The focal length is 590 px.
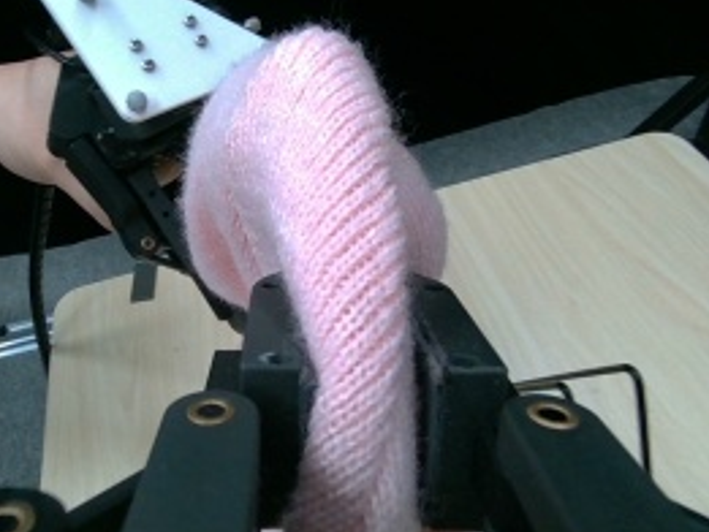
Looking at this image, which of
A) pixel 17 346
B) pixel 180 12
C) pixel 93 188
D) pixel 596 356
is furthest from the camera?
pixel 17 346

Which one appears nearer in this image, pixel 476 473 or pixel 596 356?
pixel 476 473

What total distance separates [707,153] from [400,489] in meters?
1.63

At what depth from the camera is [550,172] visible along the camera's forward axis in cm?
56.0

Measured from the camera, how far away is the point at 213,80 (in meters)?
0.19

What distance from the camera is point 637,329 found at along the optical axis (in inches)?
17.62

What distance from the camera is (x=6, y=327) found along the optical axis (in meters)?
1.31

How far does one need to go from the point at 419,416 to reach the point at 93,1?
16.1cm

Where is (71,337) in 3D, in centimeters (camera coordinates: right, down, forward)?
(-24.0, 6.1, 47.6)

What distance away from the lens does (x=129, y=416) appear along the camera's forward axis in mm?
427

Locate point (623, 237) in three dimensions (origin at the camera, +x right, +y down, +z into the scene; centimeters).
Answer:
(21.5, -2.3, 50.4)

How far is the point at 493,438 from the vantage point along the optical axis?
7.8 centimetres

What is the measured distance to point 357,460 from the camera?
7.6 cm

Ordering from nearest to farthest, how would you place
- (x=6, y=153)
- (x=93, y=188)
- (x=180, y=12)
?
(x=180, y=12), (x=93, y=188), (x=6, y=153)

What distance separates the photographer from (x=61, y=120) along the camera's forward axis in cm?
21.1

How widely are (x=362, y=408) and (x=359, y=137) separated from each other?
0.119 feet

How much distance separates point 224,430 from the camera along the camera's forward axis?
0.07 meters

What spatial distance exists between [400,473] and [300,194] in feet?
0.13

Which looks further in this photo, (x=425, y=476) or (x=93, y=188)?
(x=93, y=188)

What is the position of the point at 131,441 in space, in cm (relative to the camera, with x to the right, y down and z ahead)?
(-16.3, 12.8, 41.4)

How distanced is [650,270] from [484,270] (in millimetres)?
122

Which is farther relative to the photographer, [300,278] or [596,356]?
[596,356]

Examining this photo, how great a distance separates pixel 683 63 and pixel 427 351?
1.54 metres
